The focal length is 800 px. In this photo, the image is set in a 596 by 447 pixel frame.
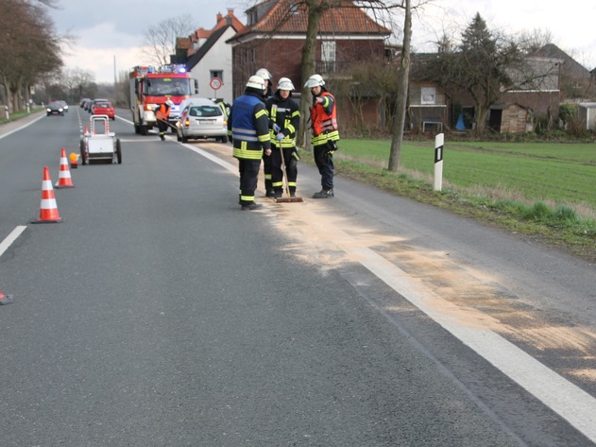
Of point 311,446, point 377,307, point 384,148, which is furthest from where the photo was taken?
point 384,148

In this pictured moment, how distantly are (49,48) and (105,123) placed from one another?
52.0 m

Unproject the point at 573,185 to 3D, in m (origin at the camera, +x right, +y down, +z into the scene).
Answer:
(8.49, -1.16, 24.43)

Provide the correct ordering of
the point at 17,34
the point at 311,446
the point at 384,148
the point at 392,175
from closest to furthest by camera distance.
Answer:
the point at 311,446 < the point at 392,175 < the point at 384,148 < the point at 17,34

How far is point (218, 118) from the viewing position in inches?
1203

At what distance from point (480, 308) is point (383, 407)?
2212mm

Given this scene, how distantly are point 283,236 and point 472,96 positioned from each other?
53.7 m

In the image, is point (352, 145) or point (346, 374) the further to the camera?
point (352, 145)

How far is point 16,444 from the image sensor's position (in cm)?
386

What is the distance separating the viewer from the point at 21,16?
48.6 meters

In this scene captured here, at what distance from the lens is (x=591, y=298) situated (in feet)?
21.3

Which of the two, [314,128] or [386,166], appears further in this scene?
[386,166]

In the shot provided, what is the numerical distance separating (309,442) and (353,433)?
0.24 meters

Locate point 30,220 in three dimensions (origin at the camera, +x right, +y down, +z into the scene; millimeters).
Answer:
(-3780, -40, 11292)

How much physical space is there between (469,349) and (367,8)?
20.3 metres

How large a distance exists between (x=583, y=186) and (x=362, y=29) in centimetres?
3501

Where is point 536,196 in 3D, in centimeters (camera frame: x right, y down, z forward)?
(582, -67, 1940)

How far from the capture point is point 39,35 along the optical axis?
56227 millimetres

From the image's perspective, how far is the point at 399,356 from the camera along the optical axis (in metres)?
5.03

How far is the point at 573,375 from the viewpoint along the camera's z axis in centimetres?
462

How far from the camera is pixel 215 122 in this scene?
30.5 meters

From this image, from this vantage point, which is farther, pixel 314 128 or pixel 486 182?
pixel 486 182

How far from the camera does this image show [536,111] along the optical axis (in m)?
60.8
